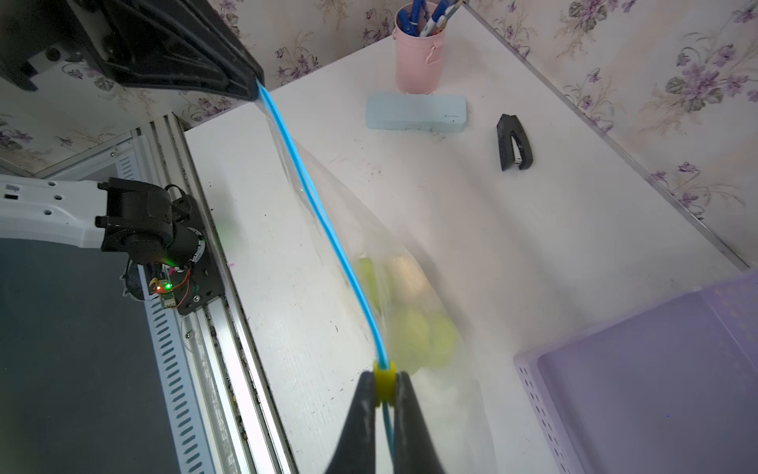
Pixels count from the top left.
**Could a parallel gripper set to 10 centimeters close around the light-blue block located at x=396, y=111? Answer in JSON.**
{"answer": true}

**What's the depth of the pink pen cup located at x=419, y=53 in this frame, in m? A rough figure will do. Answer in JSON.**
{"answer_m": 0.49}

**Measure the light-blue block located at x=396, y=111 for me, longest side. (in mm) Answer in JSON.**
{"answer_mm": 195}

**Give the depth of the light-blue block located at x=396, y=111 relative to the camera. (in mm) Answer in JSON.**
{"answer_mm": 527}

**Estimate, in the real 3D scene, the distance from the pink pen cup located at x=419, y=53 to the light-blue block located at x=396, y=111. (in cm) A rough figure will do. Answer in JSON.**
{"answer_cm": 10}

